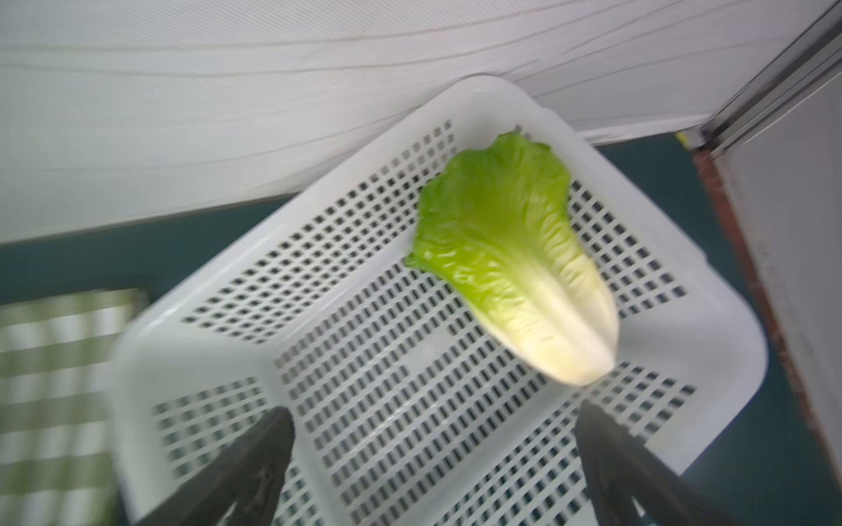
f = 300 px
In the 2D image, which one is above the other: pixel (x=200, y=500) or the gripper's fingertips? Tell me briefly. In the 2D image, the gripper's fingertips are above pixel (x=200, y=500).
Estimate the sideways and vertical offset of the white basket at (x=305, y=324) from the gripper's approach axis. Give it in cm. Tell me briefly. Go 12.6 cm to the left and 10.0 cm down.
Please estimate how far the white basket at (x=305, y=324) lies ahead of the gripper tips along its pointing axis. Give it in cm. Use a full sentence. The fingertips would draw even with the white basket at (x=305, y=324) after a forward move of 17.2 cm.
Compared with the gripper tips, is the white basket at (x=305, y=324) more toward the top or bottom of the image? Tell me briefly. The white basket at (x=305, y=324) is nearer the top of the image than the gripper tips.
